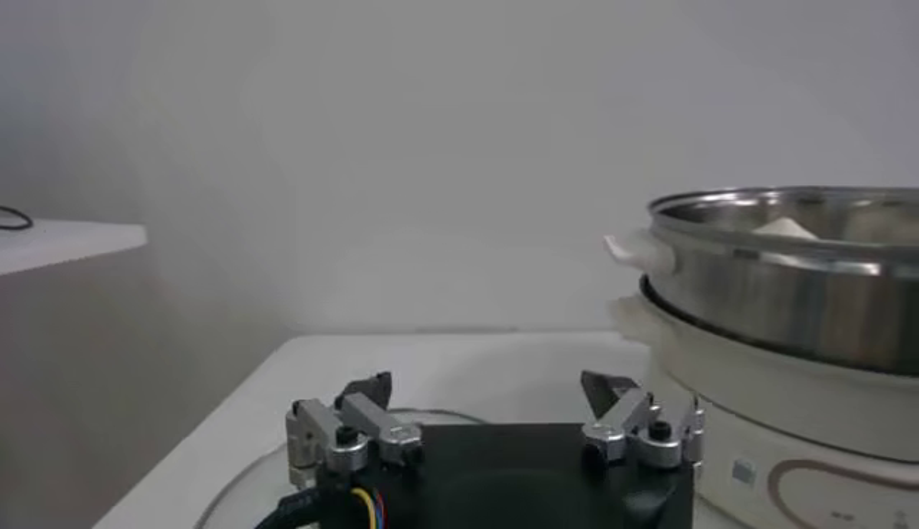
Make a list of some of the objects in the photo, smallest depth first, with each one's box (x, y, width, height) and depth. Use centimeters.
- stainless steel steamer pot: [607, 187, 312, 190], 26.5 cm
- white electric cooker: [613, 295, 306, 234], 29.5 cm

